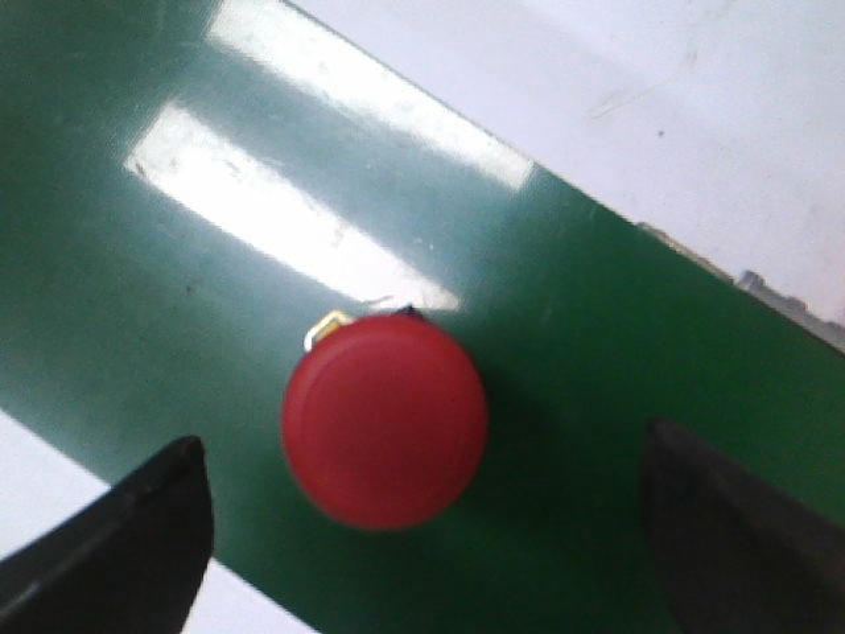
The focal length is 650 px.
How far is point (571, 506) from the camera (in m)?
0.188
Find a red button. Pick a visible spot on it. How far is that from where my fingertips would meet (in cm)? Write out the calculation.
Where the fingertips would meet: at (434, 480), depth ≈ 11.7 cm
Red button: at (386, 410), depth ≈ 11.6 cm
Forward = object depth - fingertip depth = 11.6 - 11.7 = -0.1 cm
Right of the fingertips ≈ -0.9 cm
Down from the fingertips ≈ -1.3 cm
Total distance = sqrt(forward^2 + right^2 + down^2) = sqrt((-0.1)^2 + (-0.9)^2 + (-1.3)^2) = 1.6 cm
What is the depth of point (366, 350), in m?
0.118
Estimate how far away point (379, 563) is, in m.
0.188
